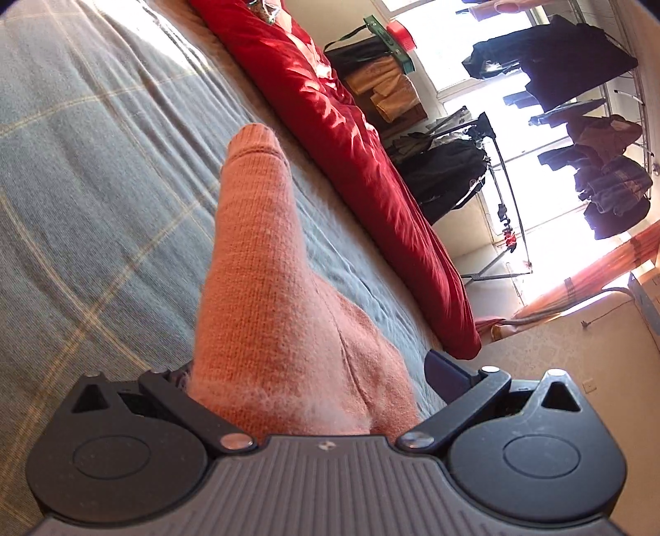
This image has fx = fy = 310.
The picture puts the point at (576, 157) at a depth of 5 feet.
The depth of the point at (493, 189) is 8 feet.
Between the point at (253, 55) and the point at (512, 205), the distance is 8 feet.
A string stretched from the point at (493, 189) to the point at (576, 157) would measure 3 feet.
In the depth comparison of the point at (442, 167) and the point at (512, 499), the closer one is the point at (512, 499).
